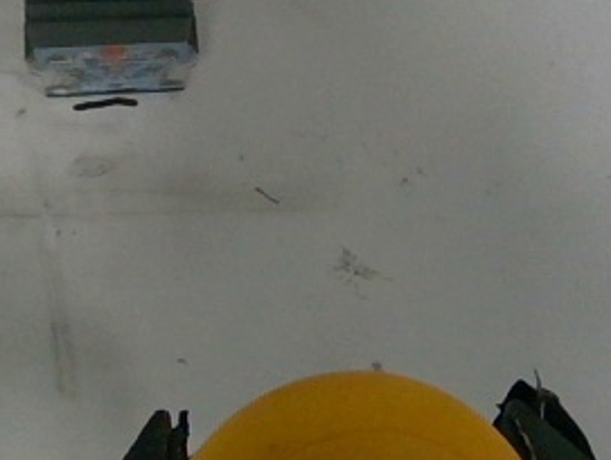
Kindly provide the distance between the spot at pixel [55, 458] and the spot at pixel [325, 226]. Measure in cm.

Roughly 7.7 cm.

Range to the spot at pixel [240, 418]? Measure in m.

Its depth is about 0.083 m.

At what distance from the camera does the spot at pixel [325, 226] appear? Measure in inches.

Roughly 8.1 in.

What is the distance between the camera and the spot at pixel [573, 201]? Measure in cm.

It's about 21.7 cm away.

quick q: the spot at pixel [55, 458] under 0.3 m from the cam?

yes

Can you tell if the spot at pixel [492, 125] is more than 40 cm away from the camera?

no

